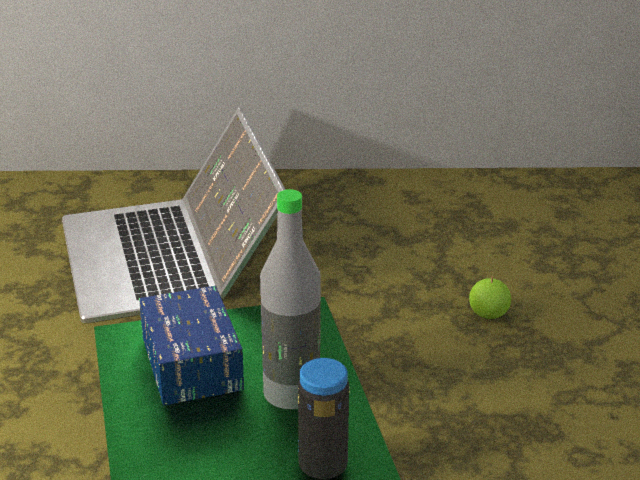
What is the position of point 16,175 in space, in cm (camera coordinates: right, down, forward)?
(-54.6, -11.6, 206.1)

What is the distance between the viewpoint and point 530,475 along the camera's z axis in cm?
140.4

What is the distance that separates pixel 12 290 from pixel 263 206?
0.408m

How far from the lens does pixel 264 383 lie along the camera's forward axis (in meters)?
1.518

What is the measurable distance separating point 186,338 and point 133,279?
0.260 m

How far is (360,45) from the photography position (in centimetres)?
196.3

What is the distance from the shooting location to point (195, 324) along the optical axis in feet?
5.086

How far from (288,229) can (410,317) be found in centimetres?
36.6

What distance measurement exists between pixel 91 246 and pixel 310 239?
1.157 feet

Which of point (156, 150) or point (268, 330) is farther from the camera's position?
point (156, 150)

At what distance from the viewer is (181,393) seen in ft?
4.960

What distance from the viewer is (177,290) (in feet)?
5.655

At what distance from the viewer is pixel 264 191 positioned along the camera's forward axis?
1711 mm

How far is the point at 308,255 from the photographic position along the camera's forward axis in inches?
55.96

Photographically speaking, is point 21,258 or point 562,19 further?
point 562,19

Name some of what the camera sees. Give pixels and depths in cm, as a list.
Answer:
- bottle (288,306): 142.2 cm
- laptop (176,232): 186.8 cm

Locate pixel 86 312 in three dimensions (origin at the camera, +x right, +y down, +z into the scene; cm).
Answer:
(-34.1, 10.6, 167.6)
